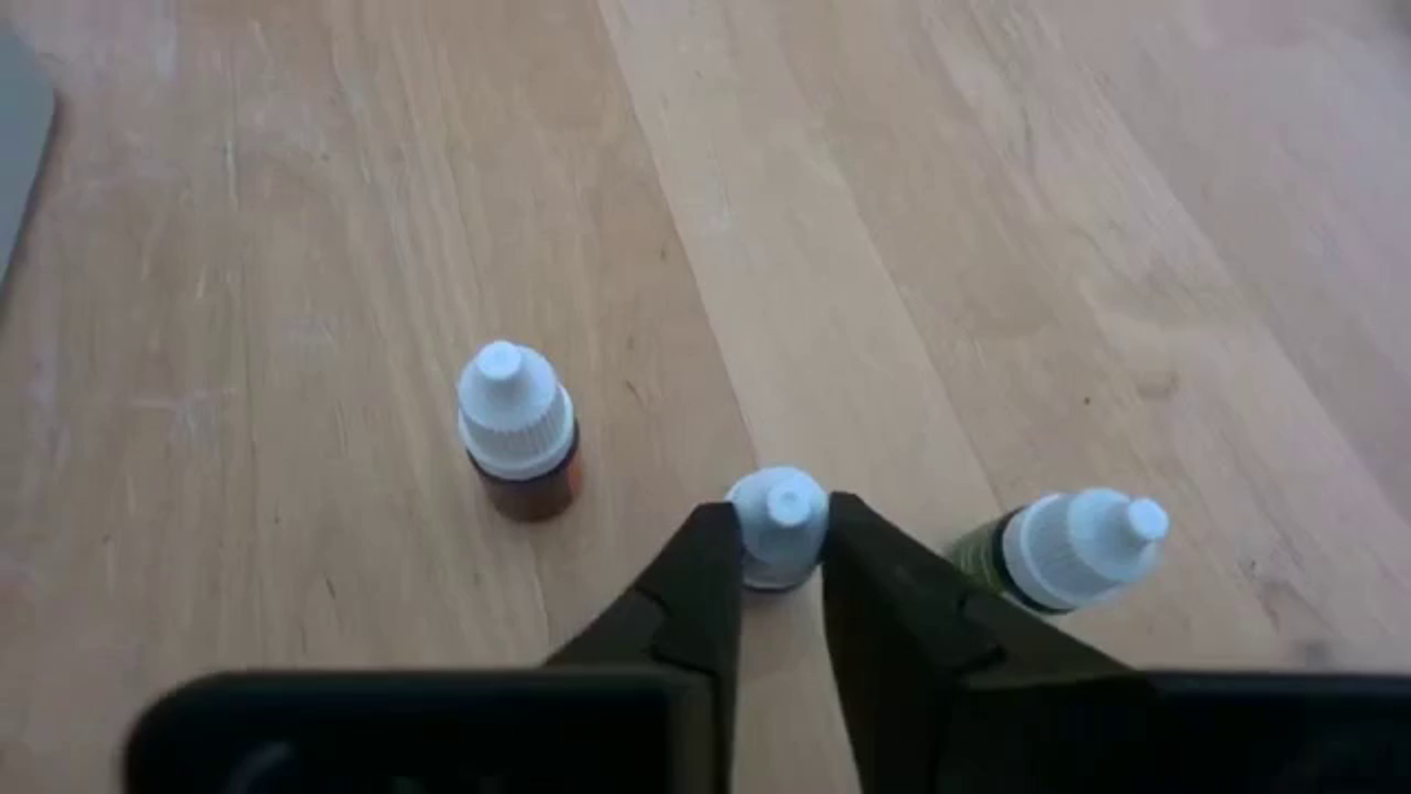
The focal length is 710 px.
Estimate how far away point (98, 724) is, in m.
0.109
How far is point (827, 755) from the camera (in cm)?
12.0
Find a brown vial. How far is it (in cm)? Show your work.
Location: (512, 395)
Edges: (465, 444), (574, 416)
Size in the image = sqrt((574 - 465)^2 + (444 - 416)^2) = 113 px
True size: about 1.6 cm
Depth = focal length * true size / size in the image = 710 * 1.6 / 113 = 10.1 cm
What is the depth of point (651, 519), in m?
0.135
